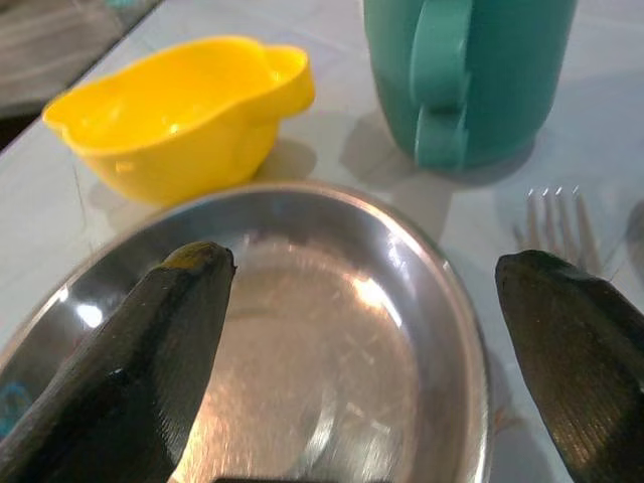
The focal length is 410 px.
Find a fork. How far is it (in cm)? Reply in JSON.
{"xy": [550, 235], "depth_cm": 16.0}
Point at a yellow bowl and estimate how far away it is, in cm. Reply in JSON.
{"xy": [177, 98], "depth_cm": 23.7}
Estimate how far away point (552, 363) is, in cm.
7.7
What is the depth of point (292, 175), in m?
0.223
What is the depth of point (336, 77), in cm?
28.0
